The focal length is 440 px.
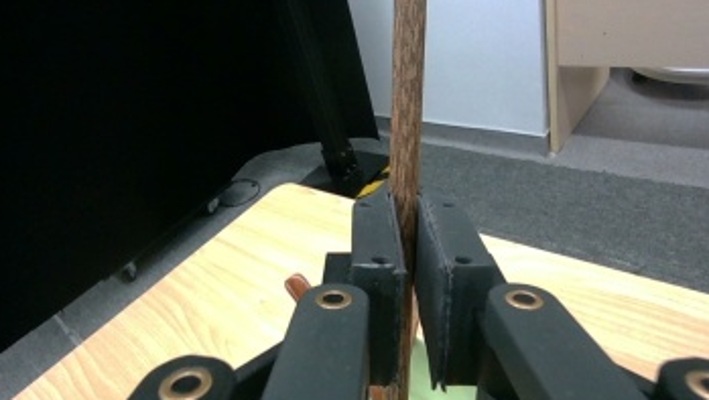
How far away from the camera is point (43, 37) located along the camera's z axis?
3.627ft

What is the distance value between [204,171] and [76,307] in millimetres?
659

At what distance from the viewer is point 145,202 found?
1.439m

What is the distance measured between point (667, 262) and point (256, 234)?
1.034 meters

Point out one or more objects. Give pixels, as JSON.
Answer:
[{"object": "chopstick", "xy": [407, 110]}]

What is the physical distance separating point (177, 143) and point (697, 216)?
154.7cm

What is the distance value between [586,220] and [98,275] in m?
1.491

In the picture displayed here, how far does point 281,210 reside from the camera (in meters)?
0.613

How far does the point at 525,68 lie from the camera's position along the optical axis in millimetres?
1413

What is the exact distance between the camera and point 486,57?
4.843ft

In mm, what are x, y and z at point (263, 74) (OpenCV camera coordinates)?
(-330, -457, 1608)

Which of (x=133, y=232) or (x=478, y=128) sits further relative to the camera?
(x=478, y=128)

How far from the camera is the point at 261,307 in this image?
0.473m

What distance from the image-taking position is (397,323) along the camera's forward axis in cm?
7.9

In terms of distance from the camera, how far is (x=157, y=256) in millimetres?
1659

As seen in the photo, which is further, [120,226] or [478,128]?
[478,128]

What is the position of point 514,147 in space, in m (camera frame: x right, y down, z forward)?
(0.592, -0.195, 1.610)

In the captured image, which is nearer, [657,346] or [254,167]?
[657,346]
